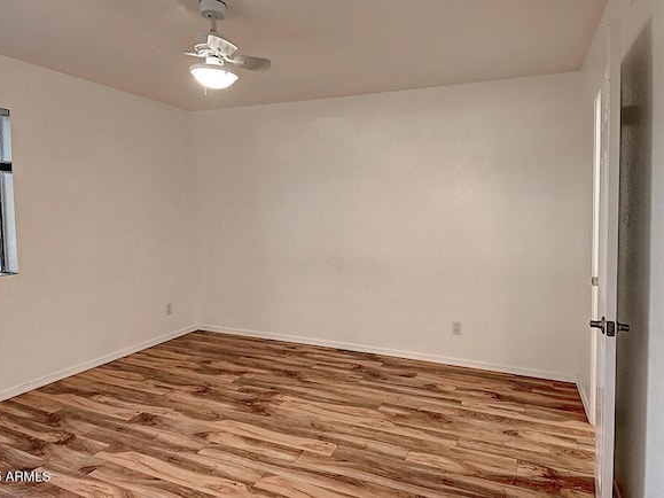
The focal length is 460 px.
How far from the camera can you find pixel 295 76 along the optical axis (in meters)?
3.70

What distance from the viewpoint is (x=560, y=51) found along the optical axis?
3.11 meters

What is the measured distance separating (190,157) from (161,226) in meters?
0.89

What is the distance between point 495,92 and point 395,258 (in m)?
1.66

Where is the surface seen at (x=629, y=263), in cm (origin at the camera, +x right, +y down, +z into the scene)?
(130, 6, 199)

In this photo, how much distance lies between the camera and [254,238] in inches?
194

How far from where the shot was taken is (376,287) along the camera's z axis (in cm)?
438

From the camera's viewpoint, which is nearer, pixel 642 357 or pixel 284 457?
pixel 642 357

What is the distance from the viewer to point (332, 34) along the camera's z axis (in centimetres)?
281

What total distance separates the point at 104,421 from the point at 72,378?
3.37 ft

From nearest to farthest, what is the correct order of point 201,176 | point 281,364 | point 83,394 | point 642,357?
point 642,357
point 83,394
point 281,364
point 201,176

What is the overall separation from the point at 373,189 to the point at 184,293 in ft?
7.95

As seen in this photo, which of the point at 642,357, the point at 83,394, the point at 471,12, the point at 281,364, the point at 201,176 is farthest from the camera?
the point at 201,176

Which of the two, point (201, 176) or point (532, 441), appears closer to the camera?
point (532, 441)

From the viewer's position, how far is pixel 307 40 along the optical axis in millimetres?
2913

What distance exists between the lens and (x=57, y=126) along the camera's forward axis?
3692mm

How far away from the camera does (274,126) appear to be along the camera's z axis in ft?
15.4

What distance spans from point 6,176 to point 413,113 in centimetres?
327

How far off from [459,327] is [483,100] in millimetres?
1963

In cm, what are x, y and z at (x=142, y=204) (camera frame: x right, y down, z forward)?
(-186, -43, 452)

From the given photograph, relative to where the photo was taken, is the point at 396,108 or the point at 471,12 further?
the point at 396,108

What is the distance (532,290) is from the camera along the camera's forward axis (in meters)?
3.79

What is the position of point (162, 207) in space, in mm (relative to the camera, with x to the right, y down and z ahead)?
(-1760, -434, 4769)
